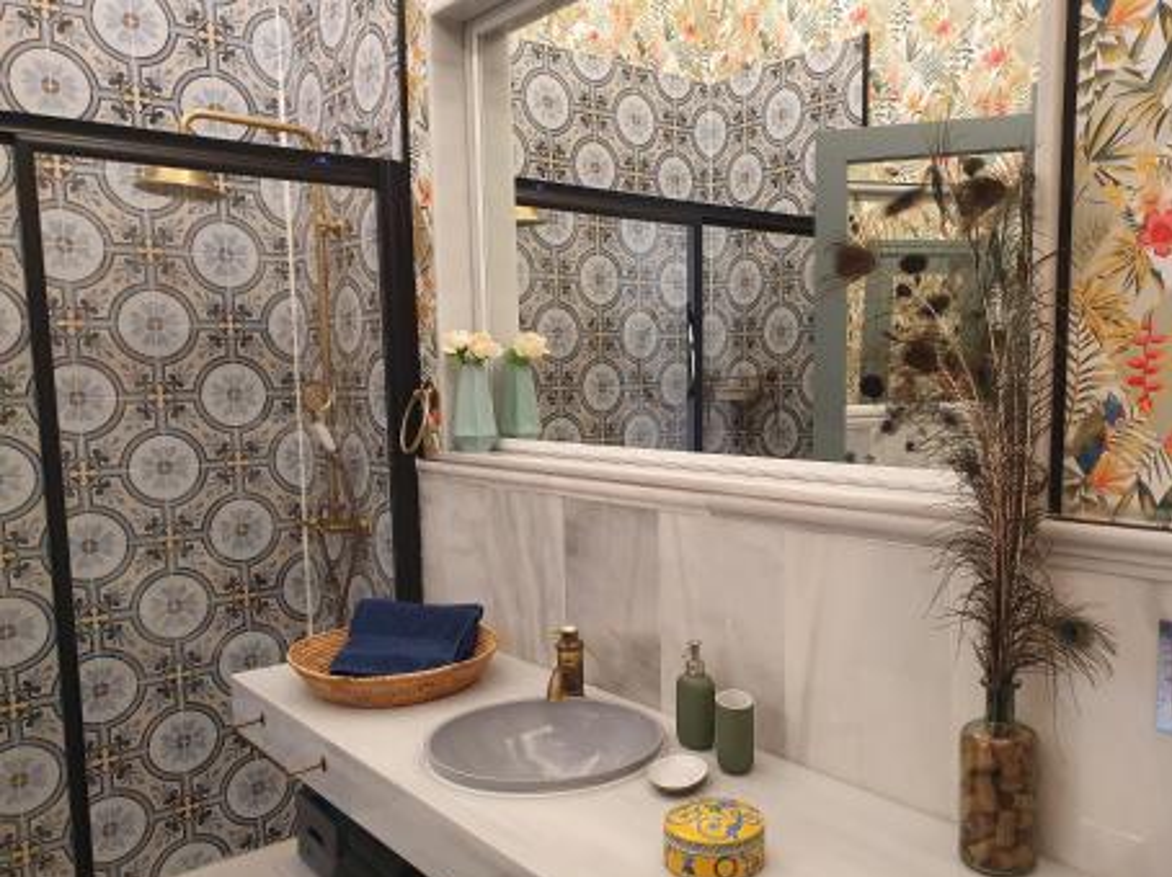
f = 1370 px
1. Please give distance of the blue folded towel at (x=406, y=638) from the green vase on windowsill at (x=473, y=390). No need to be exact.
About 50 cm
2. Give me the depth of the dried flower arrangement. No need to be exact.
About 164 cm
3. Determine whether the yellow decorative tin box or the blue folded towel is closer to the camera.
The yellow decorative tin box
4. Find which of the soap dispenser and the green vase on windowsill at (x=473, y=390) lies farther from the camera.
The green vase on windowsill
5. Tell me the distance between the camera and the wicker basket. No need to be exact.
About 227 cm
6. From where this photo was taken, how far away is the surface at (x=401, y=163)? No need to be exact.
About 272 cm
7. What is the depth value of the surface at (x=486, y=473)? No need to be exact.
About 257 cm
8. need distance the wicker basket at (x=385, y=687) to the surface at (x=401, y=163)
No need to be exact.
About 108 cm
